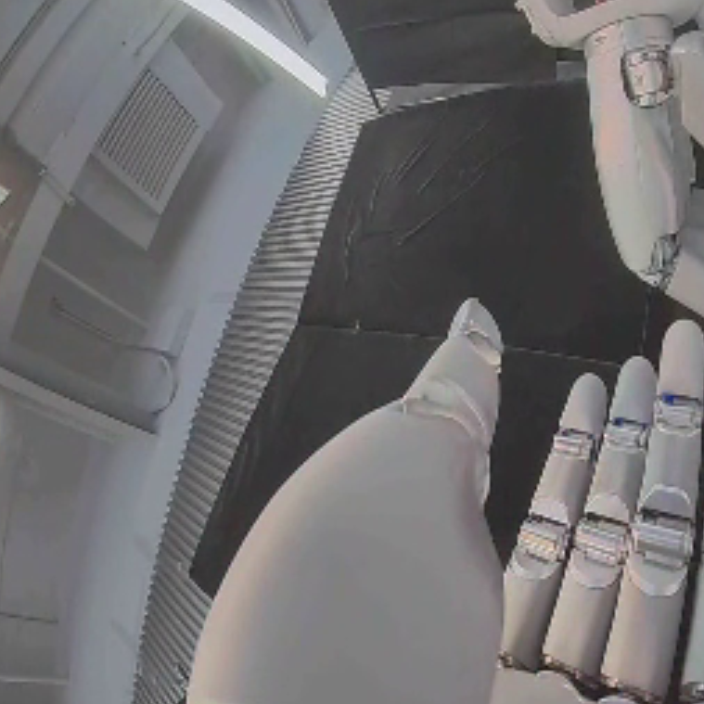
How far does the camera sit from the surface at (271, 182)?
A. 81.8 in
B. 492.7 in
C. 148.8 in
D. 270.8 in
A.
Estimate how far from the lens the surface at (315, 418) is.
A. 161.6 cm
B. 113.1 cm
B.
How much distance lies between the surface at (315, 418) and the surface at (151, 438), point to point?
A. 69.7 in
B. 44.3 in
B.
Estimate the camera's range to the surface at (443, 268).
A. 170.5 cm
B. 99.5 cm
B.
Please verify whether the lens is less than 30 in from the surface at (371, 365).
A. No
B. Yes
A.
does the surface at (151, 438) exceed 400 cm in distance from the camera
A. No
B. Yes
A.
